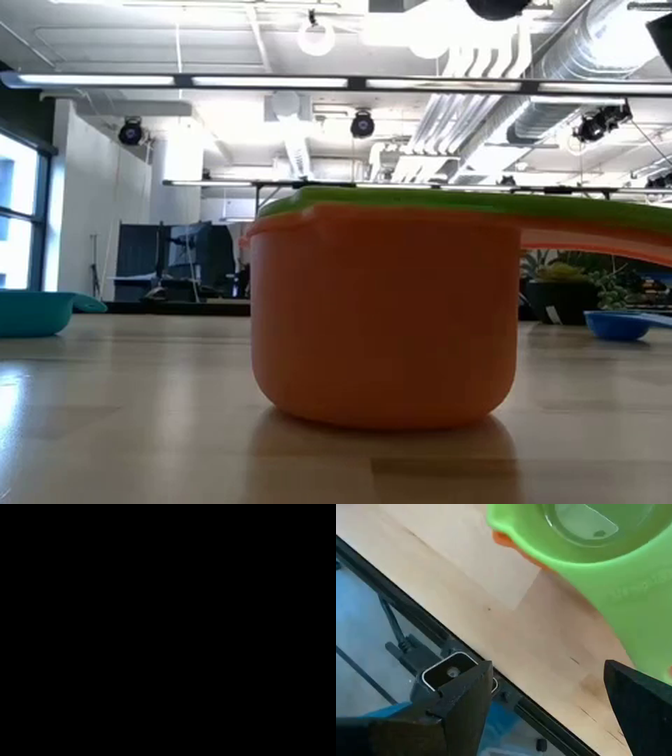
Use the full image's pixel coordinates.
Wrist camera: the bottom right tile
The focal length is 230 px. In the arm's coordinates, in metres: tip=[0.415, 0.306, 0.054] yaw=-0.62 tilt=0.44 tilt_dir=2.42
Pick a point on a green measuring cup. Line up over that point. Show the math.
Green measuring cup: at (595, 539)
Where the gripper would land: (578, 636)
Error right in the picture ≈ 0.009 m
Error up in the picture ≈ 0.060 m
Picture right, in the arm's axes = (cos(yaw), sin(yaw)) = (cos(-0.62), sin(-0.62)) = (0.814, -0.581)
Picture up, in the arm's axes = (-sin(yaw), cos(yaw)) = (0.581, 0.814)
Move = error right × picture right + error up × picture up = 0.009 × (0.814, -0.581) + 0.060 × (0.581, 0.814) = (0.042, 0.044) m
Target = tip + move = (0.415, 0.306) + (0.042, 0.044) = (0.457, 0.350) m
Distance to move = √(0.042² + 0.044²) = 0.061 m
Lined up to begin with (within 0.02 m)? 0.061 ≥ 0.02, so no
